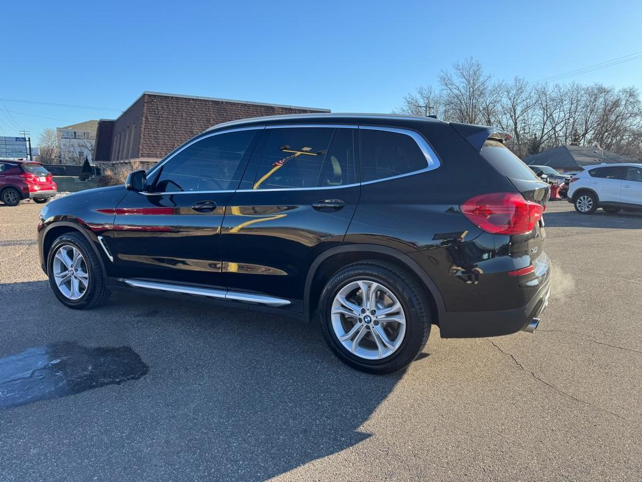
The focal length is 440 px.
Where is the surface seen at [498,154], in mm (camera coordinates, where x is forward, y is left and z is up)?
(3283, -1324, 647)

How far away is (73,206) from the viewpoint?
4535 millimetres

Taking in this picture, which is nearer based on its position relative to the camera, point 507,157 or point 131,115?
point 507,157

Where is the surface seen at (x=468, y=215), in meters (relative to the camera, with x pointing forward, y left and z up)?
(2.92, -0.98, 0.17)

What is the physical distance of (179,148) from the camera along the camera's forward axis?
4.21 m

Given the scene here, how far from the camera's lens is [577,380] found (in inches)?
128

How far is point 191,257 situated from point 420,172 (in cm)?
210

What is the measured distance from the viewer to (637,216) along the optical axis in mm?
14320

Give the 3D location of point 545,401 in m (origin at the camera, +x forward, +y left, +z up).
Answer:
(2.96, -1.51, -1.08)

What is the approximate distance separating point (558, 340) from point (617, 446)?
161 centimetres

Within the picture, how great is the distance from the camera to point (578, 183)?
1480 cm

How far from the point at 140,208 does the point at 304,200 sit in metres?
1.75

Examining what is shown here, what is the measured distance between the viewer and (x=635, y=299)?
5.25 meters

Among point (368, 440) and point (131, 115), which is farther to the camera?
point (131, 115)

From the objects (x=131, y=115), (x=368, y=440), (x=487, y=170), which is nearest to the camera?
(x=368, y=440)

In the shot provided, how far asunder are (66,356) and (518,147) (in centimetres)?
6906

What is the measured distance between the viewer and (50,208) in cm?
470

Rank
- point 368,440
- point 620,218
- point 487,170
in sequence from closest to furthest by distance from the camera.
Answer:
point 368,440, point 487,170, point 620,218

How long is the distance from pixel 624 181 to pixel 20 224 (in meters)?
17.2

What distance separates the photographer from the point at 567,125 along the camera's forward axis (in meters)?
66.0

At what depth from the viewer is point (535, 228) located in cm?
315

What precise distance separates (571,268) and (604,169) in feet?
31.2

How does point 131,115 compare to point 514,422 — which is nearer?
point 514,422
